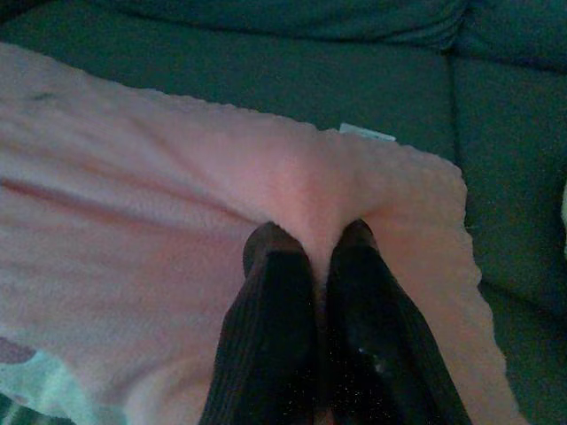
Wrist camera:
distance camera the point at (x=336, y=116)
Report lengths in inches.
approx. 12.1 inches
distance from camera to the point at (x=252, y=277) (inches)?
approx. 2.7 inches
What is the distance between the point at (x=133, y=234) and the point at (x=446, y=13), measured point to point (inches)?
approx. 15.1 inches
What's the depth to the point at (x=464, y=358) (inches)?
approx. 3.7 inches
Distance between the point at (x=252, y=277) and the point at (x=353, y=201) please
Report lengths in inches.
approx. 1.4 inches
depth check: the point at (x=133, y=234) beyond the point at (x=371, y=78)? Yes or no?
no
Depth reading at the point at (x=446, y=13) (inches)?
approx. 14.0 inches
